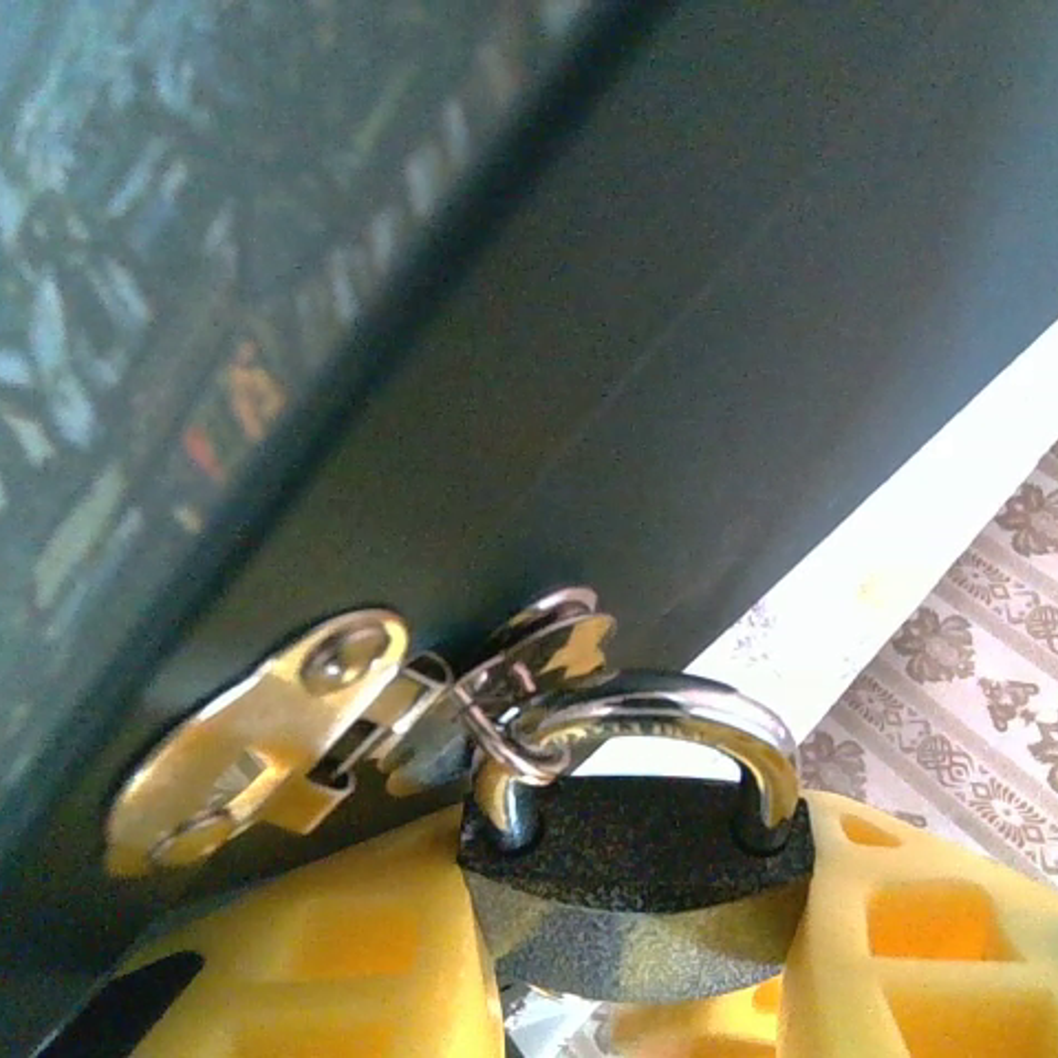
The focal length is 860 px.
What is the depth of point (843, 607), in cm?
57.0
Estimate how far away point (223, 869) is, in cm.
6.9
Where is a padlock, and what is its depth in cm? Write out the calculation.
Pixel: (622, 887)
Edges: (461, 837), (812, 837)
Apparent size = 812 - 461 = 351 px
Real size ≈ 3.2 cm
Depth = focal length × real size / apparent size = 860 × 3.2 / 351 = 7.8 cm
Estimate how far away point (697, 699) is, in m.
0.069
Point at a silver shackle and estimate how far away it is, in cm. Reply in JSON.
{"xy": [682, 706], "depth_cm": 6.8}
